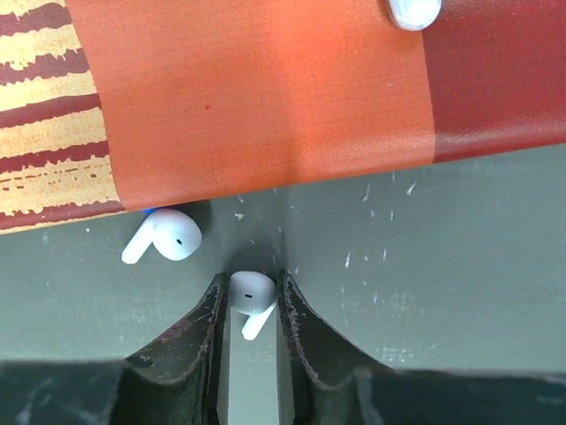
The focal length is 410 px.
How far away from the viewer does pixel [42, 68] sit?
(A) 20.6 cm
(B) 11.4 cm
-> (B) 11.4 cm
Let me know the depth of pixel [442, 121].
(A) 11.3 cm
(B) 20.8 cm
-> (A) 11.3 cm
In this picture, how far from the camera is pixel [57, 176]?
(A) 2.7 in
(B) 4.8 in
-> (B) 4.8 in
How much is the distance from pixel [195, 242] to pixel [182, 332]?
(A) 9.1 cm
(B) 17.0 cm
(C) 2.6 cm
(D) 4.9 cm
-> (D) 4.9 cm
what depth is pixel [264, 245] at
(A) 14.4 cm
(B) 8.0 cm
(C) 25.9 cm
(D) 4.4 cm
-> (A) 14.4 cm
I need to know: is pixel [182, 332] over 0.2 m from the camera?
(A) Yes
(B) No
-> (B) No
